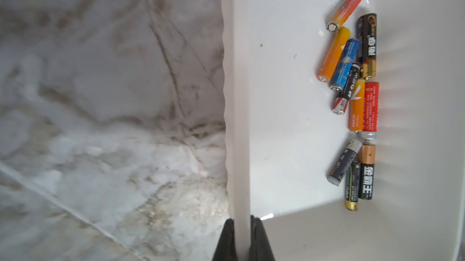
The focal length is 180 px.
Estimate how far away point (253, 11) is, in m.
0.157
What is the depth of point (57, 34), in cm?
12.9
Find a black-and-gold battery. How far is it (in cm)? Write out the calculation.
Location: (353, 173)
Edges: (350, 210), (354, 161)
Apparent span = sqrt((354 - 350)**2 + (210 - 161)**2) = 49 px
Physical span ~ 5.2 cm
Distance = focal length * physical span / apparent span = 180 * 5.2 / 49 = 19.1 cm
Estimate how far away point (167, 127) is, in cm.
15.4
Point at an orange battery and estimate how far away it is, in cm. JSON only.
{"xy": [326, 72], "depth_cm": 17.8}
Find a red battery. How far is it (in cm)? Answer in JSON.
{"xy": [371, 107], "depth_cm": 19.4}
